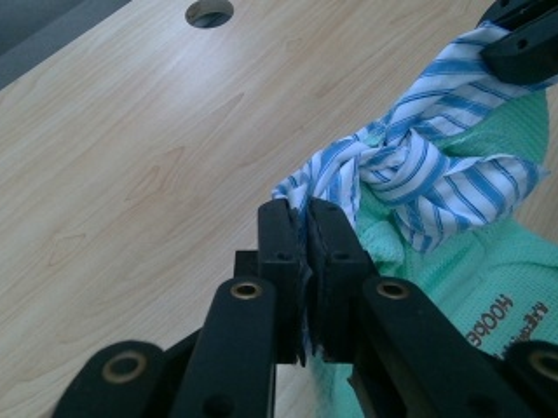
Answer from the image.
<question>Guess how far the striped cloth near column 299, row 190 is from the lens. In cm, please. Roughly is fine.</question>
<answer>10 cm from the camera.</answer>
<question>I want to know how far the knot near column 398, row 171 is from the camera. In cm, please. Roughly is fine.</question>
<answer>10 cm from the camera.</answer>
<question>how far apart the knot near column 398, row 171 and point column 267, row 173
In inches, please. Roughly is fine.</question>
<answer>Straight line: 7 in.</answer>
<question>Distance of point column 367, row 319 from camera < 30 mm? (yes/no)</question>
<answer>no</answer>
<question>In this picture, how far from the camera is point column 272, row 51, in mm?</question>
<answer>340 mm, roughly.</answer>
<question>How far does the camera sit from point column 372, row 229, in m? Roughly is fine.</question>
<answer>It's roughly 0.12 m from the lens.</answer>
